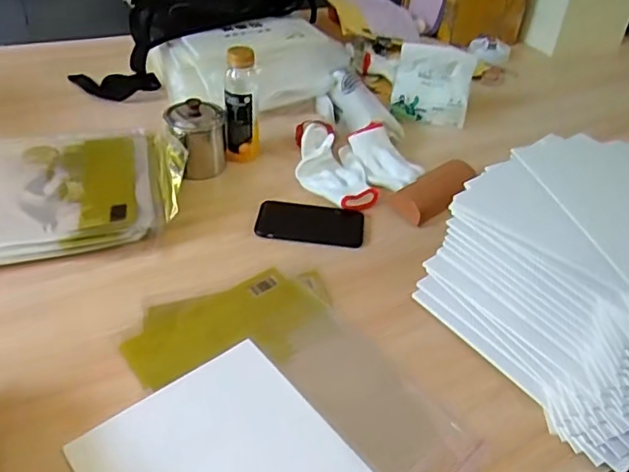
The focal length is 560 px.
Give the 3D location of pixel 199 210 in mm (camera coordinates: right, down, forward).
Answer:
(-158, -34, 779)

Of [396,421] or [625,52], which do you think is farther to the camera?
[625,52]

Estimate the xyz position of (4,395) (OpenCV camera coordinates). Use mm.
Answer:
(-303, 157, 565)

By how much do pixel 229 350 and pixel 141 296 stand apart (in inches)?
5.53

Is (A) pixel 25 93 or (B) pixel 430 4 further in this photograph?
(B) pixel 430 4

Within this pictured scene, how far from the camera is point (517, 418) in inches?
22.70

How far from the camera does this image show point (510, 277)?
583 millimetres

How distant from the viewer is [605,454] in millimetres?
531

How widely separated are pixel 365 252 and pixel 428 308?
12.8 cm

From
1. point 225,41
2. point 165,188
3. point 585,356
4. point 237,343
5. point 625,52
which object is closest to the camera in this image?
point 585,356

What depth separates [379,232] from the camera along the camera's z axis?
79.1 cm

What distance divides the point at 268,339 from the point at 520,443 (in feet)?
0.95

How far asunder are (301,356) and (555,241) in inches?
11.59

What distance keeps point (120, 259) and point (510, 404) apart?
48.9 centimetres

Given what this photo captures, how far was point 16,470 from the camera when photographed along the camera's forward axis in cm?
50.6

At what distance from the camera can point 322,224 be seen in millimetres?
793

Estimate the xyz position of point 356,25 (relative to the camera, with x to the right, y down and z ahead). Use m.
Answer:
(0.087, -0.431, 1.140)

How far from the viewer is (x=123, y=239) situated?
0.72 metres

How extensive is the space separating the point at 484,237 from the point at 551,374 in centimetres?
15.7

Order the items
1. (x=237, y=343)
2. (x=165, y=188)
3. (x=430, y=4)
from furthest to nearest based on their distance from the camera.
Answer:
(x=430, y=4) > (x=165, y=188) > (x=237, y=343)

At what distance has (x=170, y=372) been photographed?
0.61m

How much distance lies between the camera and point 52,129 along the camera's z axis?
3.028ft

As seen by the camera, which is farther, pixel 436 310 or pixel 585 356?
pixel 436 310
